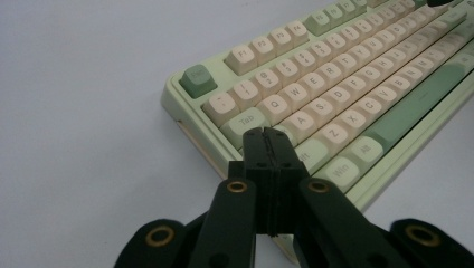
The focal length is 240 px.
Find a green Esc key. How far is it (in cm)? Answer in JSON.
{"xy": [198, 83], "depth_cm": 15.5}
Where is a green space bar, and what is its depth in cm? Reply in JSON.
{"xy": [396, 123], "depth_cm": 15.5}
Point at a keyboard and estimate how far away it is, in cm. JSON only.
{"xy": [352, 78], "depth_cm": 17.5}
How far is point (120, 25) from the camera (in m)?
0.253
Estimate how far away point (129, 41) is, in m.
0.237
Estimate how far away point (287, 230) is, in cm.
7.3
